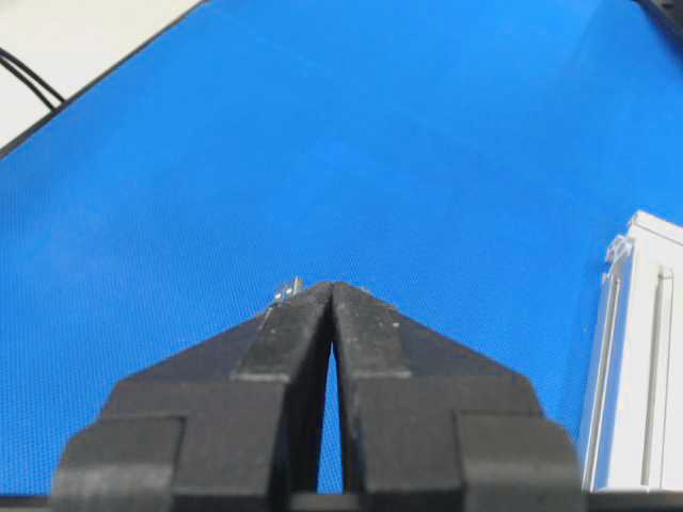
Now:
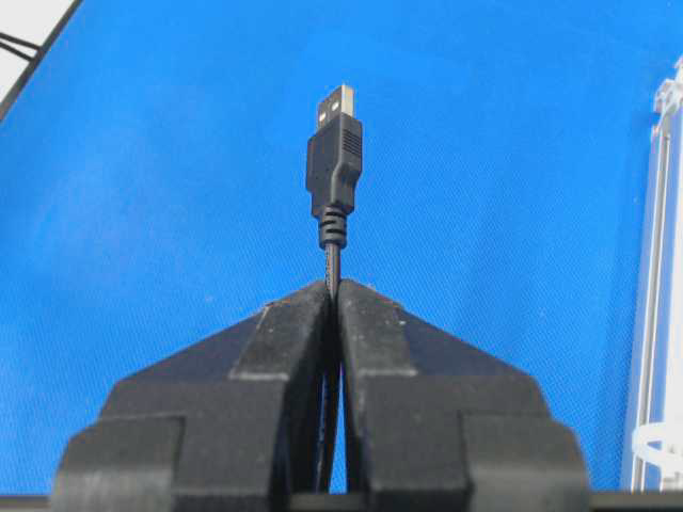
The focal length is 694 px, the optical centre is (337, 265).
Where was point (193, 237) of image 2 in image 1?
[176, 286]
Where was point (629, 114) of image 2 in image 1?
[584, 259]
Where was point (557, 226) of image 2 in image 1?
[514, 337]
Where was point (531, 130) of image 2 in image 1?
[499, 255]
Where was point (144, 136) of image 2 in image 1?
[147, 193]
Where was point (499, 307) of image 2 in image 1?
hidden
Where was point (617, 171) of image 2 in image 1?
[571, 302]
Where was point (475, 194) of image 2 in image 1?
[443, 297]
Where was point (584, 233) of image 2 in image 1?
[538, 347]
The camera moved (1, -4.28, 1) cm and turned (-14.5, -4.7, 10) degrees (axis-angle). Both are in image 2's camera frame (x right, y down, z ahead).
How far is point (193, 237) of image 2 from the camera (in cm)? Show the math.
Match in image 1: (176, 286)
Lens distortion: small
Without the rotation = (176, 286) rotated by (14.5, 4.7, -10) degrees = (223, 133)
Shift in y = 133 - 237 = -104 px
Pixels from centre = 133 - 265 = -132 px
Depth = (focal length × move down - pixels from centre × move ahead) / shift = (694 × (-4.28) - (-132) × 1) / (-104) = (-2970.32 - (-132)) / (-104) = -2838.32 / (-104) = 27.3 cm
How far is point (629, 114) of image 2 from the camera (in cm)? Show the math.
Match in image 1: (584, 259)
Lens distortion: small
Without the rotation = (584, 259) rotated by (14.5, 4.7, -10) degrees = (642, 24)
Shift in y = 24 - 114 = -90 px
Pixels from centre = 24 - 265 = -241 px
Depth = (focal length × move down - pixels from centre × move ahead) / shift = (694 × (-4.28) - (-241) × 1) / (-90) = (-2970.32 - (-241)) / (-90) = -2729.32 / (-90) = 30.3 cm
